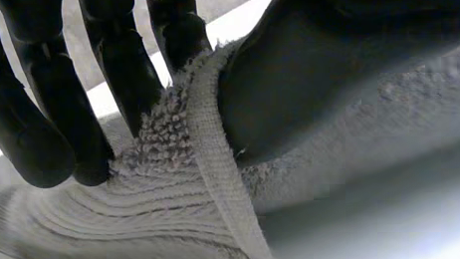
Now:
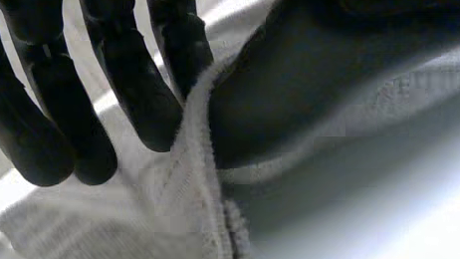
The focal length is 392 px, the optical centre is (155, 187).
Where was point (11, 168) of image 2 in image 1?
out of view
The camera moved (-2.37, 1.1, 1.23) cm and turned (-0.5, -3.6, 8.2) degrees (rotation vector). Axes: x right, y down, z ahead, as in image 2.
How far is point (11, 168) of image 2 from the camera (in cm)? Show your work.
In image 1: out of view, so can't triangulate
Depth by eye ~ 60.6 cm
